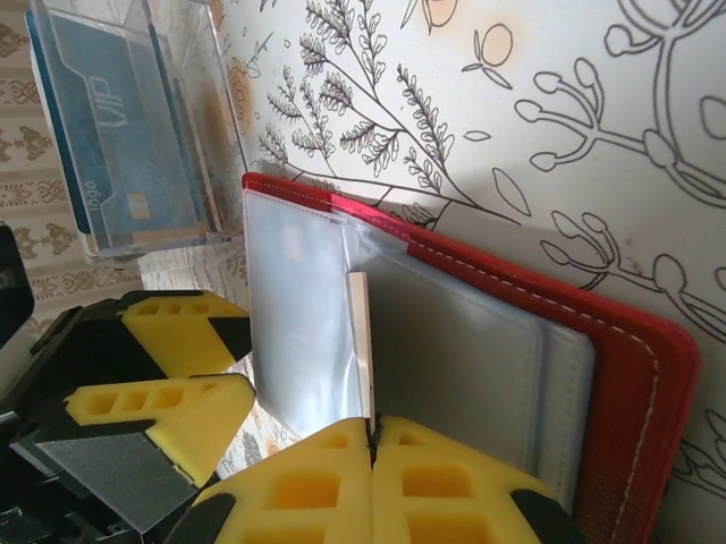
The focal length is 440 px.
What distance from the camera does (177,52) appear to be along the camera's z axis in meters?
0.242

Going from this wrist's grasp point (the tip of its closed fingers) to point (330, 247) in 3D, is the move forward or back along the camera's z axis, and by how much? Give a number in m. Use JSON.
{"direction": "forward", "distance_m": 0.035}

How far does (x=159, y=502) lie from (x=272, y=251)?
4.05 inches

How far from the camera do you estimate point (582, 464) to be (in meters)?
0.075

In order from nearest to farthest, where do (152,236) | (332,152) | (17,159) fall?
(332,152) < (152,236) < (17,159)

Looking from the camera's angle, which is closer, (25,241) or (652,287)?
(652,287)

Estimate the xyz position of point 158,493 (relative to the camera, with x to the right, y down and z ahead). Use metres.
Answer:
(-0.076, 0.081, 0.160)

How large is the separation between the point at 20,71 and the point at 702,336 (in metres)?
0.838

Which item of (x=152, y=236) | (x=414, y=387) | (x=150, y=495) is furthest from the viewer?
(x=152, y=236)

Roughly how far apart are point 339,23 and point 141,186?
4.49 inches

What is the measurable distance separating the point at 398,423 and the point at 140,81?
19.0 centimetres

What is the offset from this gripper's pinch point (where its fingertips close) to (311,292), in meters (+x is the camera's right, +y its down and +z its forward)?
(-0.019, -0.029, 0.049)

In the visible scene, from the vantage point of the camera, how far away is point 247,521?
5.6 centimetres

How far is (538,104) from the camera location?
7.4 centimetres

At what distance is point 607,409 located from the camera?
6.9 centimetres

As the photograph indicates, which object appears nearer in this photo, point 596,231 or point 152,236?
point 596,231

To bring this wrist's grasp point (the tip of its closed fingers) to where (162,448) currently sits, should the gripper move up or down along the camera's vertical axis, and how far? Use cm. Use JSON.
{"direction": "down", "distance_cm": 2.5}

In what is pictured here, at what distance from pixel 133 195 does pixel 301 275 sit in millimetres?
88

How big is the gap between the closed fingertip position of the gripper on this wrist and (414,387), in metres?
0.018

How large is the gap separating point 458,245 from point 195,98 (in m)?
0.197

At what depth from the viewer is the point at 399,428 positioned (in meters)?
0.083

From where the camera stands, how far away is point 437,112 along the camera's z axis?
93 mm

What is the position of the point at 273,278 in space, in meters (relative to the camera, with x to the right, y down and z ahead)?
(-0.033, 0.002, 0.158)

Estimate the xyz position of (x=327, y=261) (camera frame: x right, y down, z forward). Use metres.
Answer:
(-0.012, -0.003, 0.132)

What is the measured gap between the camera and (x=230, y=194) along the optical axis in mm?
219

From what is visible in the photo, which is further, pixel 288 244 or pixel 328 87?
pixel 288 244

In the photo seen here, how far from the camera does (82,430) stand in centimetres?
14.7
